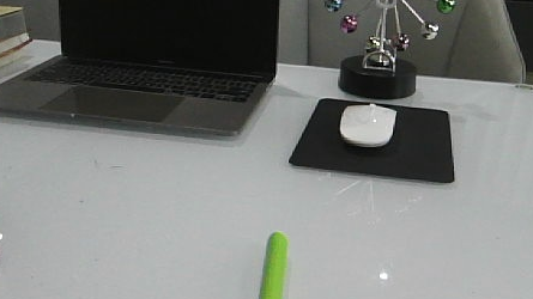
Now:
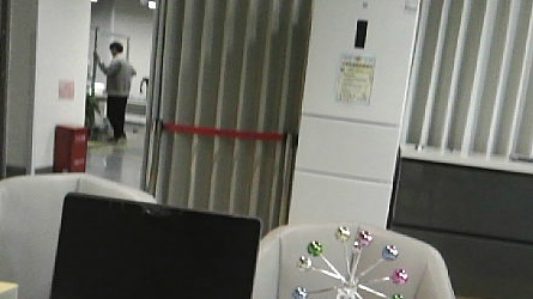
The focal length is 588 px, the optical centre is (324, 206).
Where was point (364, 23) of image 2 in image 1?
out of view
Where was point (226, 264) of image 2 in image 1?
out of view
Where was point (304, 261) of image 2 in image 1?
out of view
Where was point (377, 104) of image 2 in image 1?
out of view
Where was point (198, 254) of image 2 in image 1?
out of view
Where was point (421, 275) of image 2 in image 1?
out of view
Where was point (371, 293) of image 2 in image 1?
out of view
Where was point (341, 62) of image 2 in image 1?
out of view
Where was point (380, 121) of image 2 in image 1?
out of view
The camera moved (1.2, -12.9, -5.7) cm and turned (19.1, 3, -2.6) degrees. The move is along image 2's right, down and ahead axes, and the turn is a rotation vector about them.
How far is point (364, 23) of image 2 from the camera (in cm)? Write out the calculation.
Match in image 1: out of view, so can't triangulate
Depth by eye ≈ 324.2 cm
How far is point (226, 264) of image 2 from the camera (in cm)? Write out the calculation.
Match in image 1: out of view, so can't triangulate
Depth by eye ≈ 86.6 cm
